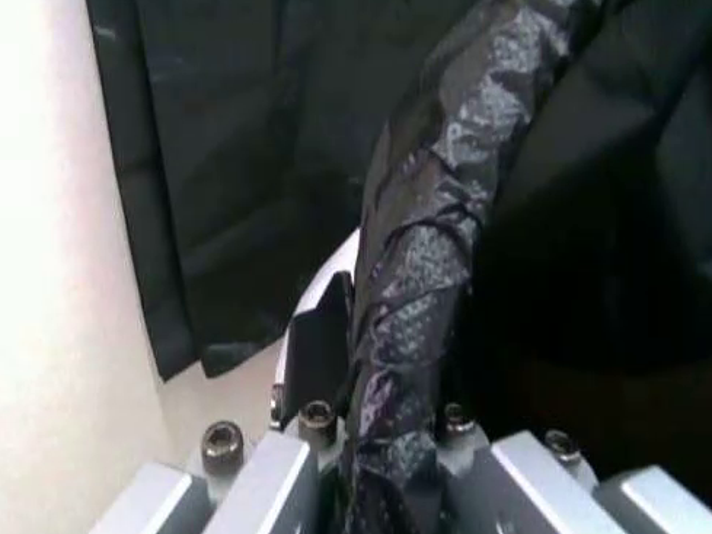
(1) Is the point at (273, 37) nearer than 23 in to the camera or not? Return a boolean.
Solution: True
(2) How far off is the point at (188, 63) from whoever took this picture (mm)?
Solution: 258 mm or so.
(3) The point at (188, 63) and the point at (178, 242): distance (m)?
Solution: Looks like 0.082 m.
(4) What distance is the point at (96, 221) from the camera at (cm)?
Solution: 29.1 cm or so.
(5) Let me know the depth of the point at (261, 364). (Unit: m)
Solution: Around 0.440 m.
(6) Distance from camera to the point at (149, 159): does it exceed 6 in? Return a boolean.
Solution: True
